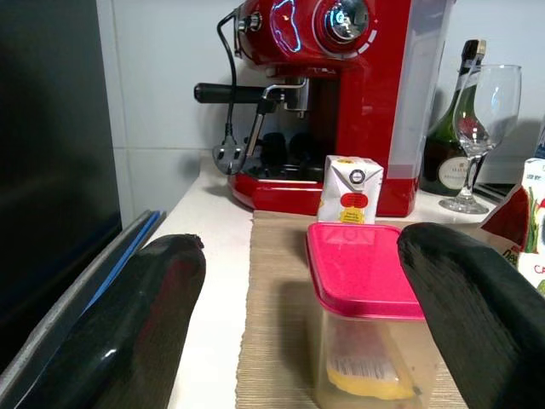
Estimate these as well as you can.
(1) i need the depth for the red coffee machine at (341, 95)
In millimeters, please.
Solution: I'd say 419 millimeters.
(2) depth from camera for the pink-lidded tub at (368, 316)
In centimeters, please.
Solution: Its depth is about 14.6 centimeters.
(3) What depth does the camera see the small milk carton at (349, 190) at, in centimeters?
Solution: Estimated at 27.8 centimeters.
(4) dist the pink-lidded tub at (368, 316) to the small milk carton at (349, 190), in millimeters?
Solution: The distance is about 147 millimeters.
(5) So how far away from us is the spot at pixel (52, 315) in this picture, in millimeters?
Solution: Its depth is about 326 millimeters.
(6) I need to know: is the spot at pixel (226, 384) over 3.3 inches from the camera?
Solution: yes
